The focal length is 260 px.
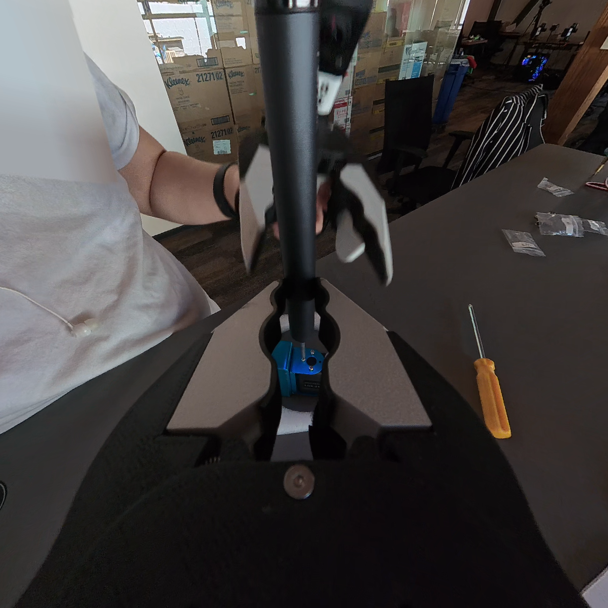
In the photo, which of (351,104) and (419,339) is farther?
(351,104)

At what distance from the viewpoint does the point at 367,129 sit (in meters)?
3.002

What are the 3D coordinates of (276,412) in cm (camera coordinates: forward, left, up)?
(7.9, 0.9, -3.4)

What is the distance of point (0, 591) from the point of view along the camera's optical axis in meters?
0.158

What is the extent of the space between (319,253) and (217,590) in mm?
1981

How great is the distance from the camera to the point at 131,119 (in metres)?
0.299

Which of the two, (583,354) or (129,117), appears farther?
(129,117)

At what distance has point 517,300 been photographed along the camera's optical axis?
1.019 ft

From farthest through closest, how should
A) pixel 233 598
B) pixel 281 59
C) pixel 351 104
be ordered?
pixel 351 104 > pixel 281 59 > pixel 233 598

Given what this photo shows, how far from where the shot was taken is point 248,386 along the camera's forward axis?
0.074 meters

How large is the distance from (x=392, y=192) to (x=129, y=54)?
179.9cm

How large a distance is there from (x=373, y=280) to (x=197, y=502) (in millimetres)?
317

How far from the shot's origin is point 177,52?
1643 millimetres

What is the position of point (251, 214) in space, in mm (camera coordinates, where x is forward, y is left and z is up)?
(151, 31, 53)

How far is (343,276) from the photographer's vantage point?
1.117 feet

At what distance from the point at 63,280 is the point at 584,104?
416.9cm

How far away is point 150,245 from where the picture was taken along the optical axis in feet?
1.007
